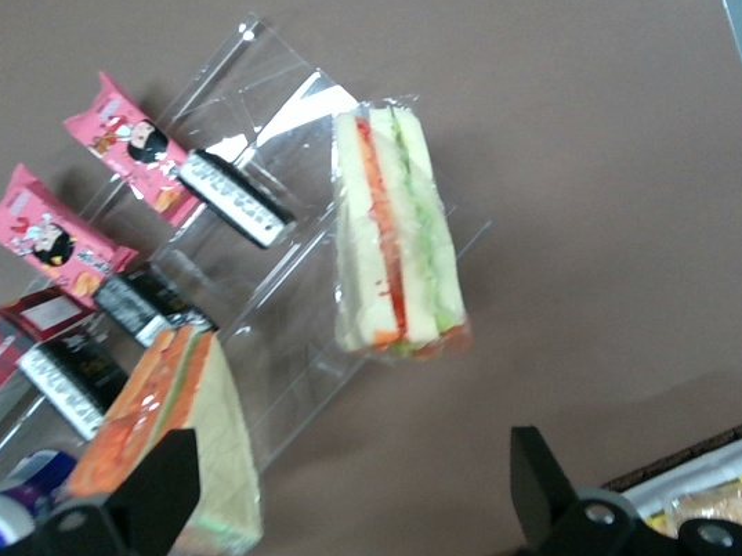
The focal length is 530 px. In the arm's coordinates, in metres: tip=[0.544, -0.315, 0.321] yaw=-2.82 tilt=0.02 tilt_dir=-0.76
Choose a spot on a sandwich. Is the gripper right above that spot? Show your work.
Sandwich: pixel (401, 300)
Where the gripper would land: (373, 353)
Offset right in the picture ≈ 0.013 m
Offset up in the picture ≈ 0.022 m
Picture right, in the arm's axes = (cos(yaw), sin(yaw)) = (cos(-2.82), sin(-2.82)) = (-0.949, -0.316)
Picture up, in the arm's axes = (-sin(yaw), cos(yaw)) = (0.316, -0.949)
Move = offset right × picture right + offset up × picture up = 0.013 × (-0.949, -0.316) + 0.022 × (0.316, -0.949) = (-0.005, -0.025) m
Target = tip + move = (0.544, -0.315) + (-0.005, -0.025) = (0.539, -0.340) m
Length of the move = √((-0.005)² + (-0.025)²) = 0.025 m
Lined up (within 0.02 m)? 0.025 ≥ 0.02, so no
